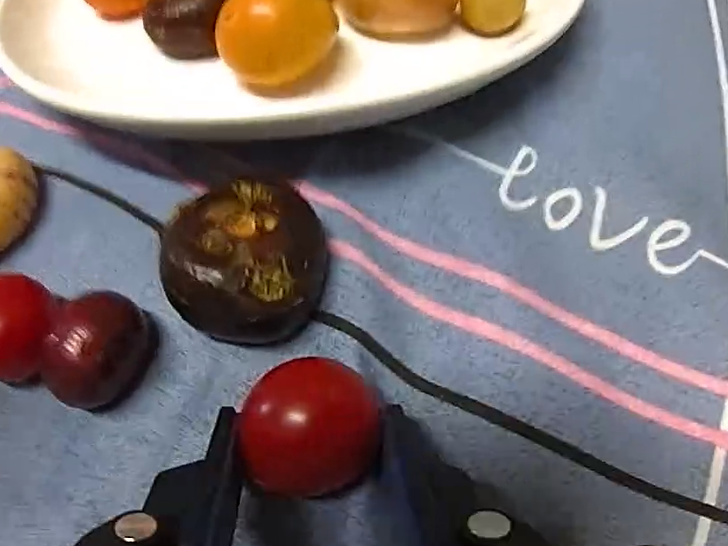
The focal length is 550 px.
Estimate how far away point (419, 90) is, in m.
0.132
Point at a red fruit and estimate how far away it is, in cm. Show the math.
Location: (309, 425)
Edge pixels: (238, 427), (380, 427)
Span in the image = 380 - 238 = 142 px
Physical span ≈ 2.9 cm
Depth = focal length * physical span / span in the image = 550 * 2.9 / 142 = 11.2 cm
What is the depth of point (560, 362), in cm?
12.8
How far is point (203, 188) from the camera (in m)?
0.168
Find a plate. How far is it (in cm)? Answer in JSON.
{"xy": [109, 79], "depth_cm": 19.0}
